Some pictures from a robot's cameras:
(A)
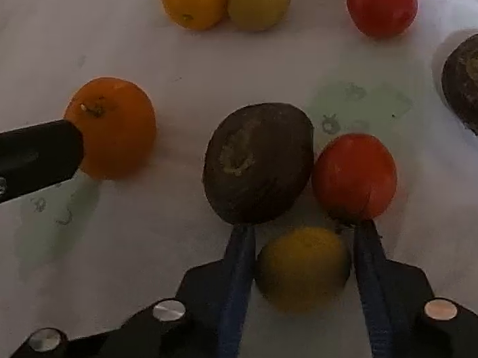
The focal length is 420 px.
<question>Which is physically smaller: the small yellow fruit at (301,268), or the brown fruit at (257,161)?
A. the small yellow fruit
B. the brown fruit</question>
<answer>A</answer>
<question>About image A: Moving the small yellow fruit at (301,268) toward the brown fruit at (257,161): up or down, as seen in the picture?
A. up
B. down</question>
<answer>A</answer>
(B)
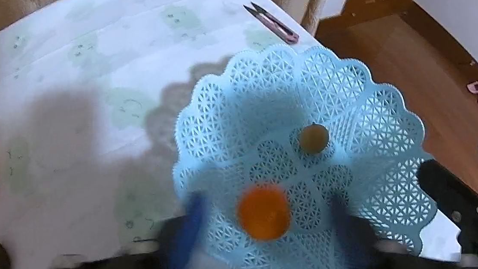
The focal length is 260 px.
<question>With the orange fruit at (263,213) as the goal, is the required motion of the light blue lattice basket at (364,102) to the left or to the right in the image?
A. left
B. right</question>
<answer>A</answer>
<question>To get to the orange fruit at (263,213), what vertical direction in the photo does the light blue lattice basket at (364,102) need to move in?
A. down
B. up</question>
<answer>A</answer>
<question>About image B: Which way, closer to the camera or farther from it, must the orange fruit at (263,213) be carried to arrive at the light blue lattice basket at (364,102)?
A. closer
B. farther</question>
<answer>B</answer>
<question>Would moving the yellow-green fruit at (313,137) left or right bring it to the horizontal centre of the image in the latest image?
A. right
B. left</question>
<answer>B</answer>
